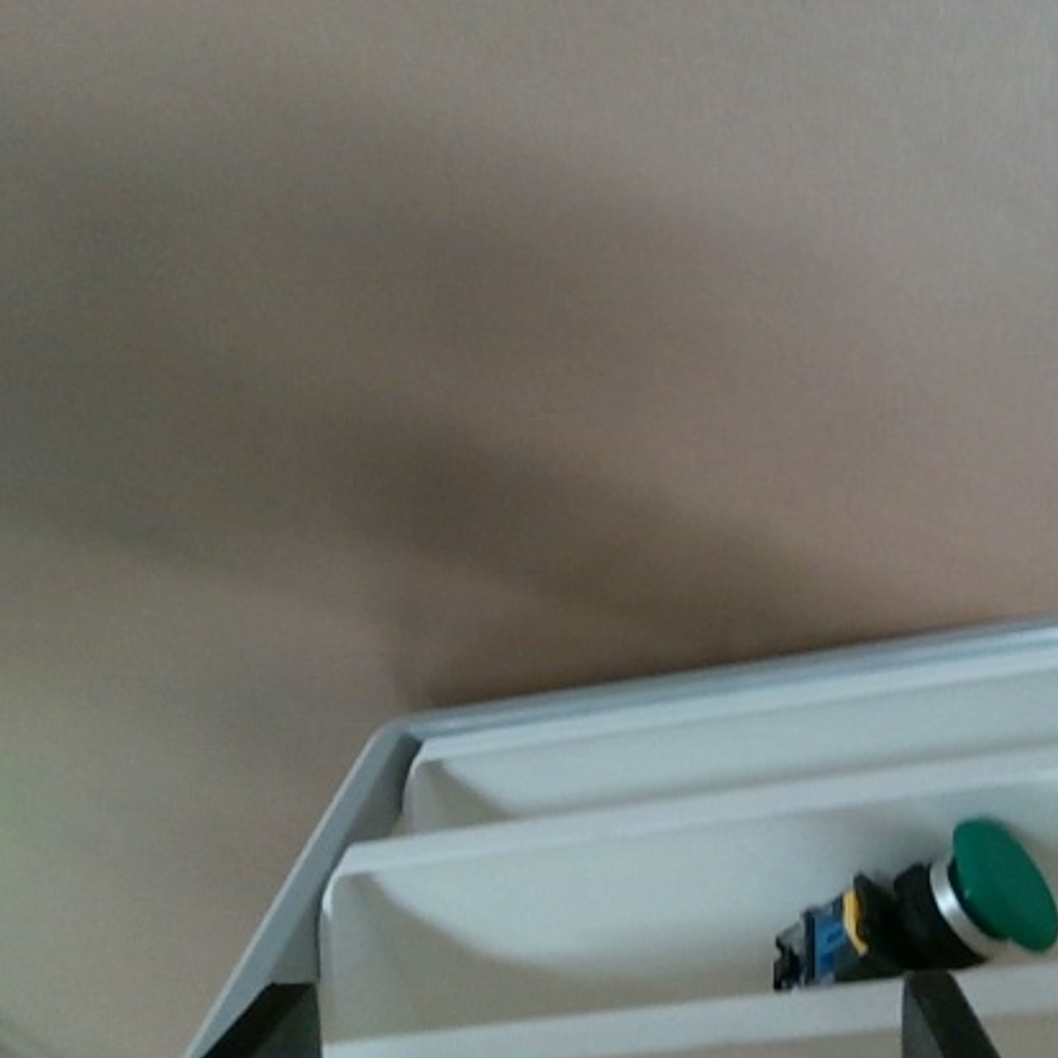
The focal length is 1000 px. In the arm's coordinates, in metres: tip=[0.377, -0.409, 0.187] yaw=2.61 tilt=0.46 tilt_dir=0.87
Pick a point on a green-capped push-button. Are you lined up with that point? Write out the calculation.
Green-capped push-button: at (977, 895)
Where the gripper would land: (693, 515)
Error right in the image ≈ 0.081 m
Error up in the image ≈ -0.055 m
Image right, in the arm's axes = (cos(yaw), sin(yaw)) = (cos(2.61), sin(2.61)) = (-0.862, 0.507)
Image up, in the arm's axes = (-sin(yaw), cos(yaw)) = (-0.507, -0.862)
Move = error right * image right + error up * image up = 0.081 * (-0.862, 0.507) + (-0.055) * (-0.507, -0.862) = (-0.042, 0.088) m
Goal = tip + move = (0.377, -0.409) + (-0.042, 0.088) = (0.335, -0.321) m
Distance to move = sqrt((-0.042)^2 + 0.088^2) = 0.098 m
Lined up (within 0.02 m)? 0.098 >= 0.02, so no
